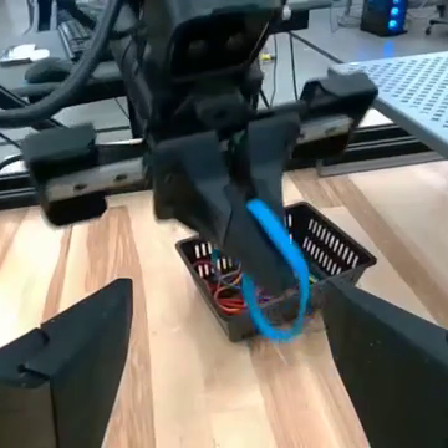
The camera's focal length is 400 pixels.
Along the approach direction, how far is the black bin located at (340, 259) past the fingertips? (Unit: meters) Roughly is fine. 0.27
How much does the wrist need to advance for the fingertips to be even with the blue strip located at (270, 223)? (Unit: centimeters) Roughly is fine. 7
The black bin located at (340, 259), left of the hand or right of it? right
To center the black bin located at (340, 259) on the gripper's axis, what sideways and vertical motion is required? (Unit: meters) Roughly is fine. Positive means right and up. 0.14, -0.11
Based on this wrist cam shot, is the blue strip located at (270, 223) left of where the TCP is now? no
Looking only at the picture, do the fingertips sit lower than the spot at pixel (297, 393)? no
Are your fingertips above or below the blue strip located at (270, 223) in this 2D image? below
